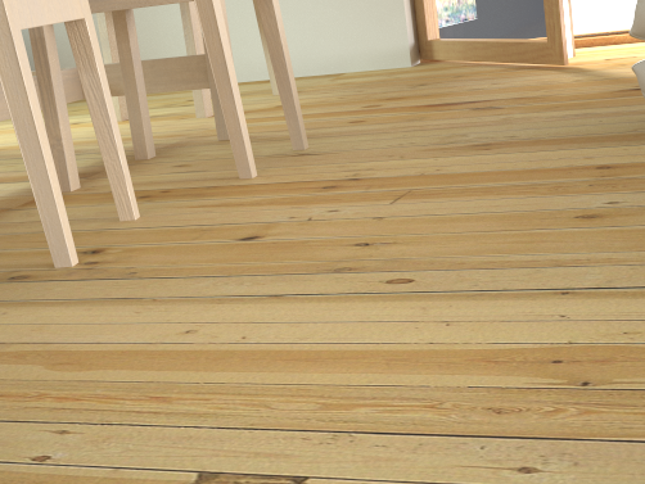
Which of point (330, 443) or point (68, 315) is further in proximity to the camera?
point (68, 315)

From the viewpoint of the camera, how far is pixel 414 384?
117 cm

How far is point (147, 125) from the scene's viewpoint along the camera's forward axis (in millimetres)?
2894

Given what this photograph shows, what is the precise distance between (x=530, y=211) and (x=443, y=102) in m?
1.46

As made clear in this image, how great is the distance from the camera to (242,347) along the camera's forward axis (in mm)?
1353

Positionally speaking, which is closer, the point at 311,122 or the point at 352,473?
the point at 352,473

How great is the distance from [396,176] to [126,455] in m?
1.25

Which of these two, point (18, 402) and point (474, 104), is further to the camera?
point (474, 104)

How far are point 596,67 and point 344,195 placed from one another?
5.71ft

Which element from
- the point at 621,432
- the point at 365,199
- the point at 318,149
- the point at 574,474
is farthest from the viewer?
the point at 318,149

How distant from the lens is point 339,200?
2.10m

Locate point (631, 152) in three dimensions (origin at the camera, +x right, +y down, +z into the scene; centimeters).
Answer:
(60, -17, 219)

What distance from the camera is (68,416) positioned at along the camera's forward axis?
121 centimetres

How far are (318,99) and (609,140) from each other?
1.52 m

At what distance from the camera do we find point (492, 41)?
13.0ft

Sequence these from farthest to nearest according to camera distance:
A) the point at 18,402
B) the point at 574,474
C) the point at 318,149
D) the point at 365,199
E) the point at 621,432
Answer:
1. the point at 318,149
2. the point at 365,199
3. the point at 18,402
4. the point at 621,432
5. the point at 574,474

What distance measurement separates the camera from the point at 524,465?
961 mm

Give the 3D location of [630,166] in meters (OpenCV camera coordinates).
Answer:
(0.56, -0.14, 2.07)

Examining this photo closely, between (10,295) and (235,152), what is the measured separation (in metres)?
0.81

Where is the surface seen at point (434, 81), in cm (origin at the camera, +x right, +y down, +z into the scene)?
(38, -54, 378)

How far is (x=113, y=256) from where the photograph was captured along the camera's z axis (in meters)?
1.90

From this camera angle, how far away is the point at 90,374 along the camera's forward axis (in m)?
1.33

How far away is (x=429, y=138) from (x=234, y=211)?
0.70 m
